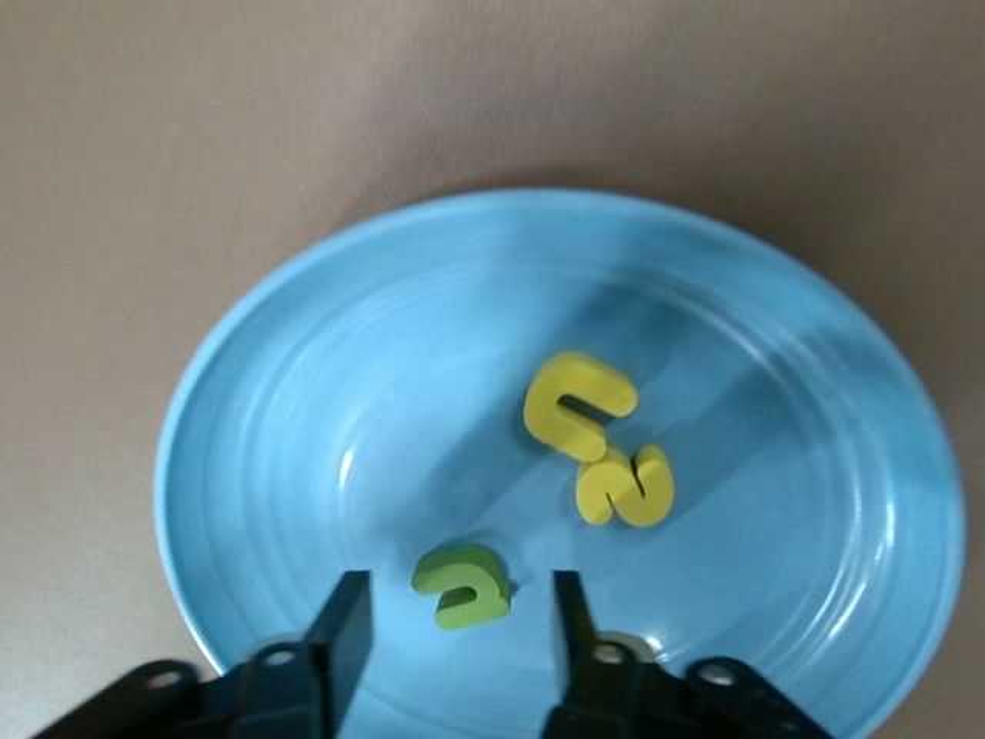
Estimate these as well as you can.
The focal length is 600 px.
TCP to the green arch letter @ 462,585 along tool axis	0.8cm.
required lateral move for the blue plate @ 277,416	Left.
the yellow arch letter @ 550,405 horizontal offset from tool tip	2.3cm to the right.
